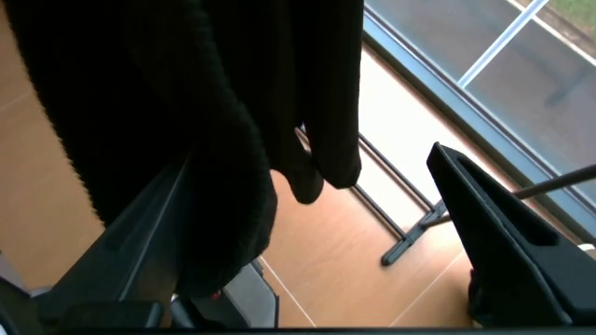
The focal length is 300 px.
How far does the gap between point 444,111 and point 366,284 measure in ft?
2.553

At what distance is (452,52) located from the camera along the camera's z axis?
1.178 m

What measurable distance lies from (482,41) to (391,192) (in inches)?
24.53

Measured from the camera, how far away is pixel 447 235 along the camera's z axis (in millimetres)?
1120

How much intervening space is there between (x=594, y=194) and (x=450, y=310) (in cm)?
69.3

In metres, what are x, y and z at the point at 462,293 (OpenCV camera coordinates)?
(0.594, 0.448, 1.061)

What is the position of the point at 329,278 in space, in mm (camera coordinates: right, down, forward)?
(121, 396, 1075)

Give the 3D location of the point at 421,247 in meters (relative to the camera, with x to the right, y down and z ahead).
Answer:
(0.465, 0.296, 1.106)

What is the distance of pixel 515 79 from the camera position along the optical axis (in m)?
1.045

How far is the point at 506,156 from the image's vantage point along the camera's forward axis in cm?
116.6

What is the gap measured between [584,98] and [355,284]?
0.935m

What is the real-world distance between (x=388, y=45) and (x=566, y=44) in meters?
0.614

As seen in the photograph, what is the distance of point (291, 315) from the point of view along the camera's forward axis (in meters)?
1.039

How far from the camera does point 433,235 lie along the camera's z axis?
3.674 feet

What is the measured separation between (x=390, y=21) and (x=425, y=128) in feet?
1.646

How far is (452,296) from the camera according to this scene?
3.473ft

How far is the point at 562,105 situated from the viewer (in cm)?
97.6

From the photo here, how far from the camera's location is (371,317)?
103.6cm

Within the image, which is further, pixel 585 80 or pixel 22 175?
pixel 22 175

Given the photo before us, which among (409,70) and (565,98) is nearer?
(565,98)
